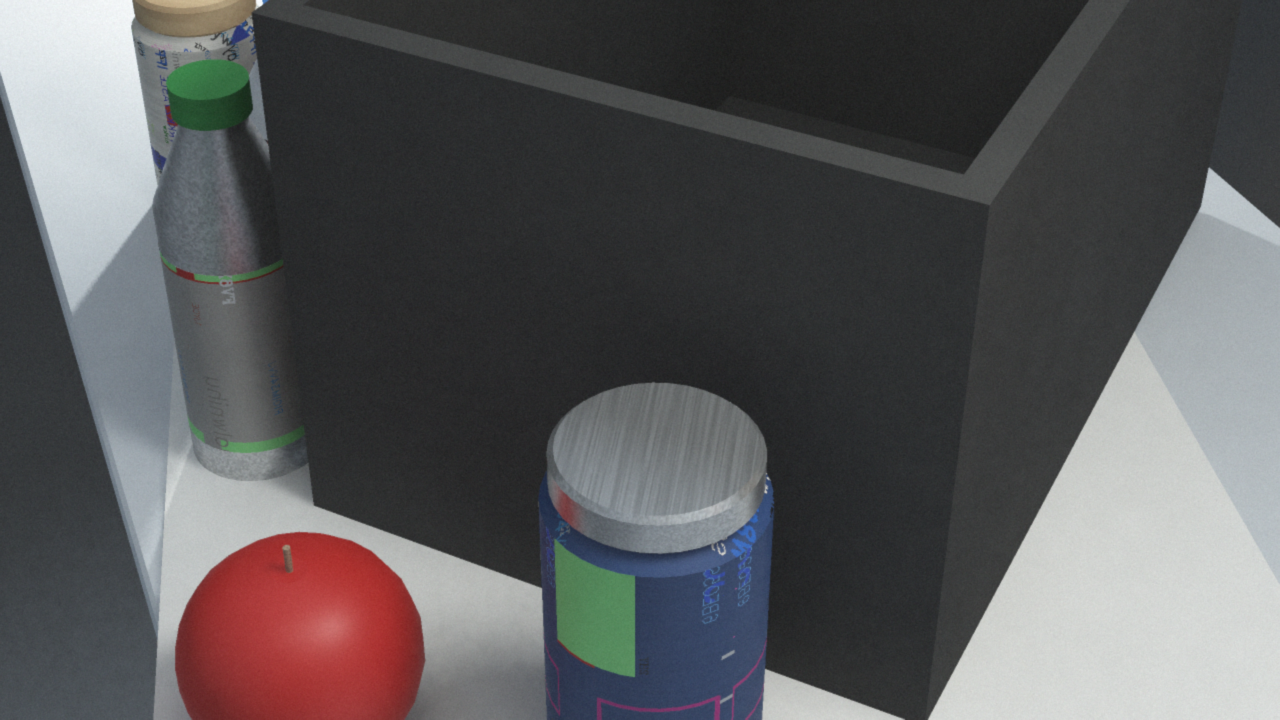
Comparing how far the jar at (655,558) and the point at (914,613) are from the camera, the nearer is the jar at (655,558).
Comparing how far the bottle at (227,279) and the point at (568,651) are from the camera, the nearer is the point at (568,651).
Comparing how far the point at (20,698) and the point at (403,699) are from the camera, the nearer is the point at (403,699).
